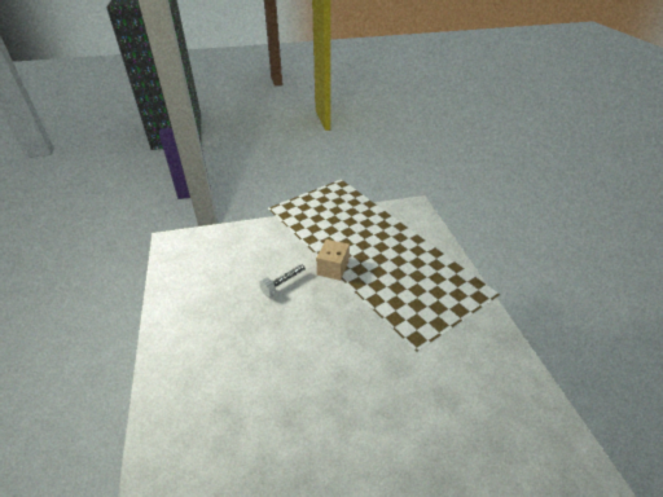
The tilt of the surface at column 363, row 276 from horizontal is 0°.
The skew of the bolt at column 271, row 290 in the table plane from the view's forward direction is 49°.
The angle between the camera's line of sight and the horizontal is 41°.
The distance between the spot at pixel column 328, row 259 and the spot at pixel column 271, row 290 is 13.1 cm.
